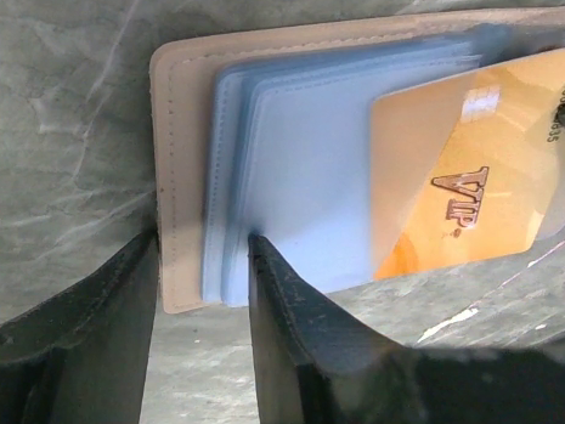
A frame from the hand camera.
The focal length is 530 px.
the orange-yellow credit card near <469, 136> offset from gripper (L/R) - right 0.07 metres
